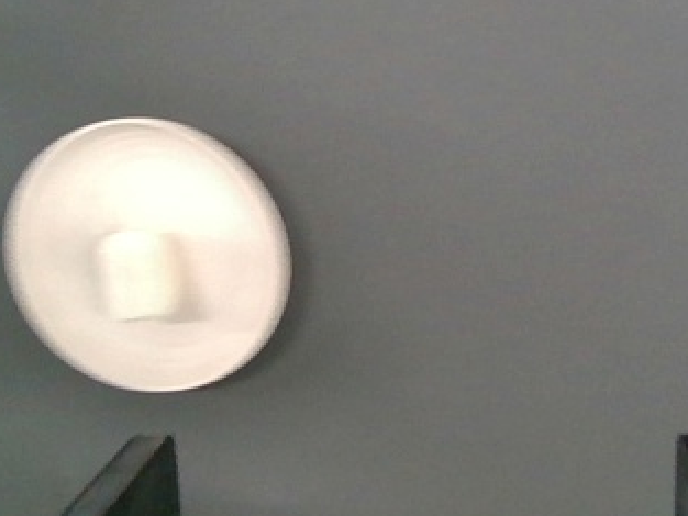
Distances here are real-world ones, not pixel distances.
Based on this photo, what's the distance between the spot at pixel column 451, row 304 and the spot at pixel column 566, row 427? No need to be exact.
approximately 123 millimeters
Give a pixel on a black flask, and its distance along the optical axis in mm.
This photo doesn't show any black flask.
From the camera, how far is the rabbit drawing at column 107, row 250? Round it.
This photo doesn't show any rabbit drawing.
